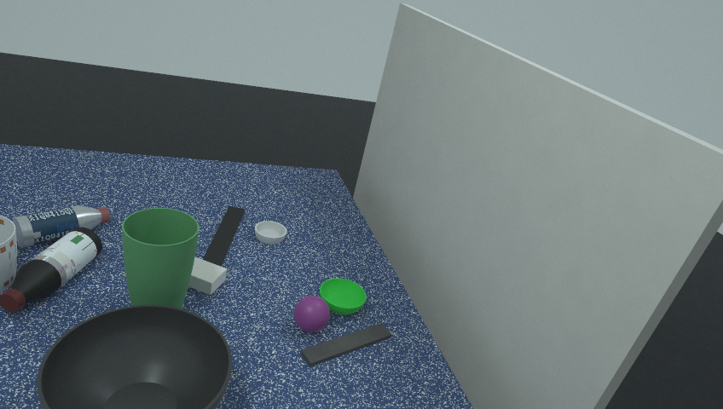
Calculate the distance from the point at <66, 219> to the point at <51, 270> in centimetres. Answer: About 14.9 centimetres.
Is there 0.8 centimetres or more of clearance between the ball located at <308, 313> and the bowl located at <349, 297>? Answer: Yes.
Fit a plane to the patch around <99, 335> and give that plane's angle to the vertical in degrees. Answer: About 21 deg.
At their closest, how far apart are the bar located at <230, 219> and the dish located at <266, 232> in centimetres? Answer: About 3.6 centimetres.
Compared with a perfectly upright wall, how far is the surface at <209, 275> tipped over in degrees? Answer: About 90 deg.
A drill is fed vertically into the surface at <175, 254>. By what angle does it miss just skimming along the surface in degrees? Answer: About 2 deg.
